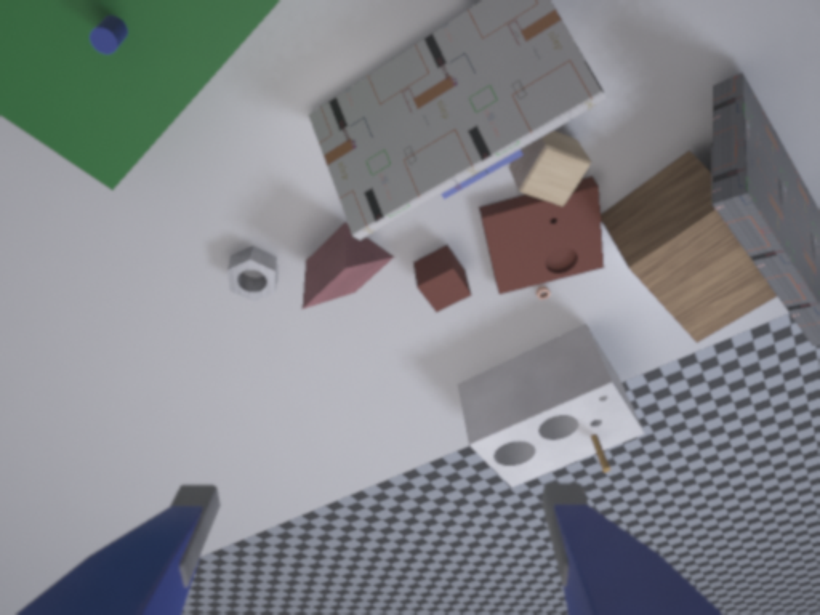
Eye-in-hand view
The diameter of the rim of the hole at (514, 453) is 3.5 centimetres.
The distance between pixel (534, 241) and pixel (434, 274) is 7.3 centimetres.
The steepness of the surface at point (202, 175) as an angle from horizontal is 0°.
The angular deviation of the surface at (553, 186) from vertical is 90°.
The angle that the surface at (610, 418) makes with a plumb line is 90°.
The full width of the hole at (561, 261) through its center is 2.4 centimetres.
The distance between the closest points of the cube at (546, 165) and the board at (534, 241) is 0.4 centimetres.
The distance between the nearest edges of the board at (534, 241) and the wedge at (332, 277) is 6.6 centimetres.
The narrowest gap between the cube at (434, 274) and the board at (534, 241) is 1.9 centimetres.
